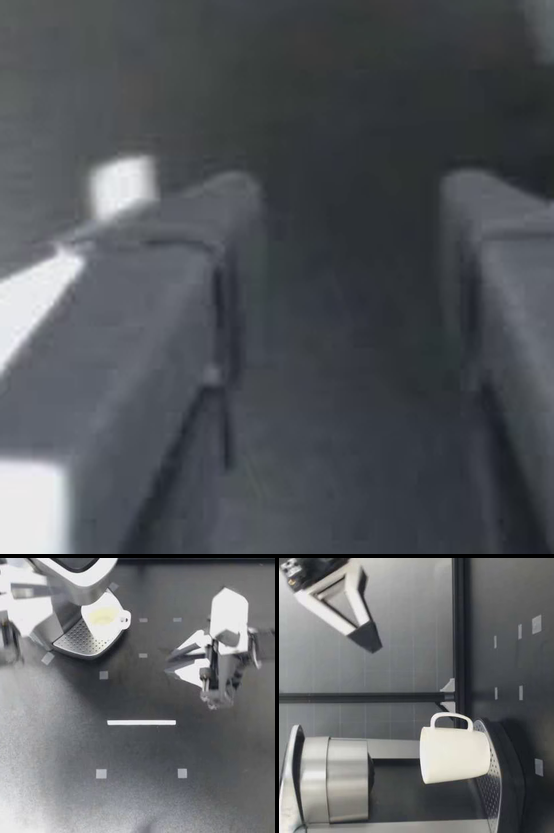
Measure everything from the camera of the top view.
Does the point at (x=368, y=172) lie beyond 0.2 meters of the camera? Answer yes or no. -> yes
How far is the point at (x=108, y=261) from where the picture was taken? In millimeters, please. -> 100
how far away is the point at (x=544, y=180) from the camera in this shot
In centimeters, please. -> 36.7
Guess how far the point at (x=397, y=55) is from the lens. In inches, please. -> 15.2
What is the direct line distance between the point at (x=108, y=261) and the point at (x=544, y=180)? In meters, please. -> 0.276
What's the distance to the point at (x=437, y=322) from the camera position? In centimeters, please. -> 35.8
